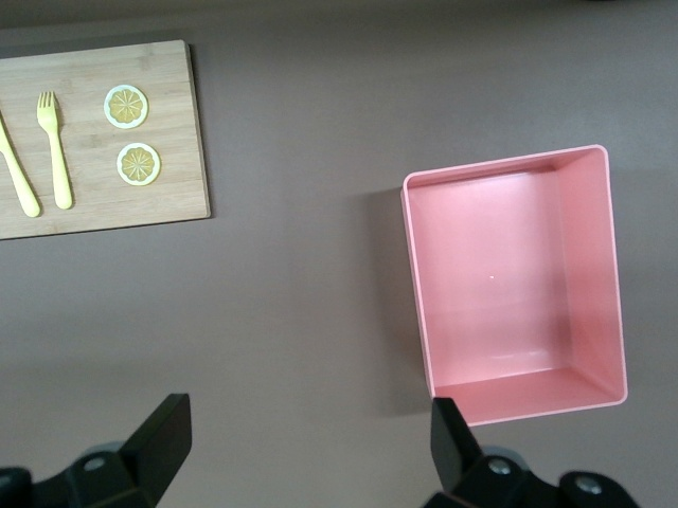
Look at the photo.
Q: Determine whether the point at 231,346 is located at a distance greater than 380 millimeters from the camera.
A: Yes
B: No
A: A
Q: Can you estimate how far the point at 624,423 is from the point at 231,346?
A: 1946 millimeters
B: 1081 millimeters
C: 334 millimeters
D: 601 millimeters
A: D
Q: Find the distance between the point at 22,137 and the camera.
A: 1784 millimeters
B: 826 millimeters
C: 562 millimeters
D: 1214 millimeters
A: C
